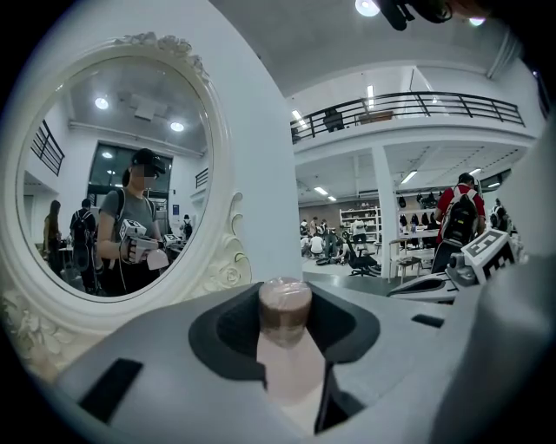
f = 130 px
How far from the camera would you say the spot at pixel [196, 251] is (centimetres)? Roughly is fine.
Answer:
25 centimetres
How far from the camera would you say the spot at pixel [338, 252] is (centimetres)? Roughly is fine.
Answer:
377 centimetres
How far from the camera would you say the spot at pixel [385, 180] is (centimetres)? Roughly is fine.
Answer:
182 centimetres
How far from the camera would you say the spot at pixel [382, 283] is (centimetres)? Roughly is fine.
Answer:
174 centimetres
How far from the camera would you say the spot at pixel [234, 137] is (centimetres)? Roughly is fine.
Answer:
36 centimetres
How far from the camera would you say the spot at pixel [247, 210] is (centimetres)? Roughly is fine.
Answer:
41 centimetres
